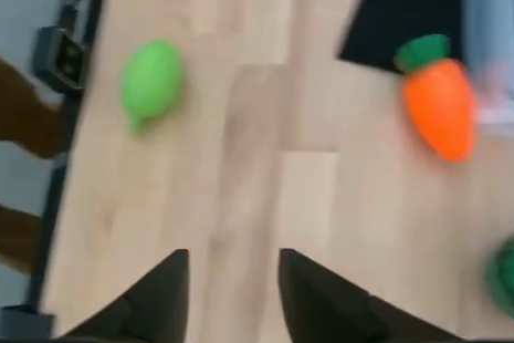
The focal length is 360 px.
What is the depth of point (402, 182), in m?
0.27
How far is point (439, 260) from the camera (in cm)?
24.8
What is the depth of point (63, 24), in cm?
33.2
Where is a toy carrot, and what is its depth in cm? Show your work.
Location: (440, 100)
Opposite edges: (415, 40), (463, 158)
Apparent size = sqrt((463 - 415)^2 + (158 - 40)^2) = 127 px
True size ≈ 8.9 cm
Distance from the camera = focal length * true size / apparent size = 360 * 8.9 / 127 = 25.2 cm
